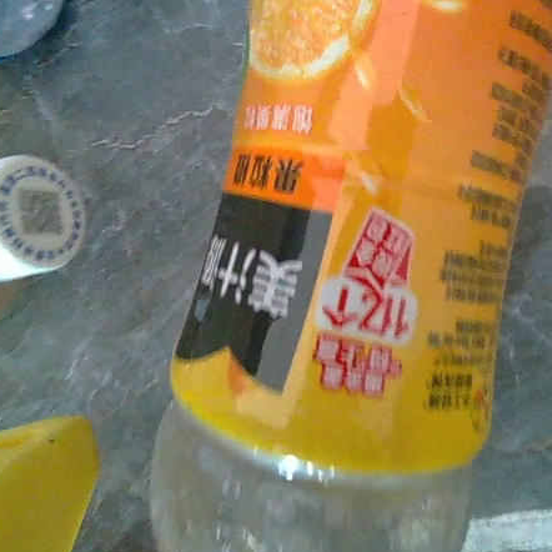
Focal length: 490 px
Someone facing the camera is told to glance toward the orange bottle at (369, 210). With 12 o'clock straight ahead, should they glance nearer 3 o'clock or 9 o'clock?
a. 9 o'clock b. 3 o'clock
a
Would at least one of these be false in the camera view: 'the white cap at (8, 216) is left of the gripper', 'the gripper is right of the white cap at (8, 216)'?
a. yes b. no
b
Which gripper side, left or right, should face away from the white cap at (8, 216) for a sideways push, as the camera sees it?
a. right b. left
a
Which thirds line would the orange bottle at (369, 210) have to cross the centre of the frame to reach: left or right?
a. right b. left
b
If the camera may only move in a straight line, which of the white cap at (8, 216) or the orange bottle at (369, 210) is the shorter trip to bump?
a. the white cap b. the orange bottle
b
